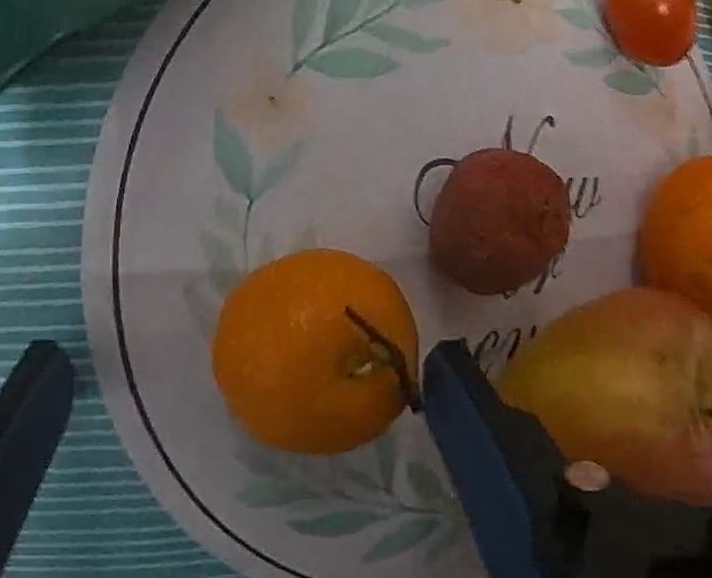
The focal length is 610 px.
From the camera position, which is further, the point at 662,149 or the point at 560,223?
the point at 662,149

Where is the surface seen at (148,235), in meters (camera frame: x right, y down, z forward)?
(-0.042, -0.011, 0.120)

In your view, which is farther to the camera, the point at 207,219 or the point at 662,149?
the point at 662,149

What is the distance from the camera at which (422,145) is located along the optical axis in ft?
0.455

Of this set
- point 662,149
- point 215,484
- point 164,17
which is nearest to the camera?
point 164,17

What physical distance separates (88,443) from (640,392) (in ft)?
0.378

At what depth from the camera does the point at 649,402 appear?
0.111m

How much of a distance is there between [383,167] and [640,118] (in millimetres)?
87

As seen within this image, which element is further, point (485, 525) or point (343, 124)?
point (343, 124)

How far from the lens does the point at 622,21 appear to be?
14.3cm

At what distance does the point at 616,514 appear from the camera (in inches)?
3.02

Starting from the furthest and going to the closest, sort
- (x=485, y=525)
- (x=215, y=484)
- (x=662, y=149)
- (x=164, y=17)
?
(x=662, y=149)
(x=215, y=484)
(x=164, y=17)
(x=485, y=525)

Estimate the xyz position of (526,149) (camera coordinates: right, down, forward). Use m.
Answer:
(0.044, -0.034, 0.149)

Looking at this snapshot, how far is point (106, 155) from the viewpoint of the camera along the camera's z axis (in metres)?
0.114

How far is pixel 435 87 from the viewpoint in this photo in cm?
13.8

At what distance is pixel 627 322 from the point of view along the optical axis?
0.121 meters

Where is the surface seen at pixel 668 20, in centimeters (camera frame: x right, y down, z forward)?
(8.7, -6.6, 13.6)

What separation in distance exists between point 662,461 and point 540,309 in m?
0.058

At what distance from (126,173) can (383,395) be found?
67 mm

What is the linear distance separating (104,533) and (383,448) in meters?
0.070

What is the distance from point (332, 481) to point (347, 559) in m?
0.026

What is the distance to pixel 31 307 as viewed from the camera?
114mm

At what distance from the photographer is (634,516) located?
76 millimetres
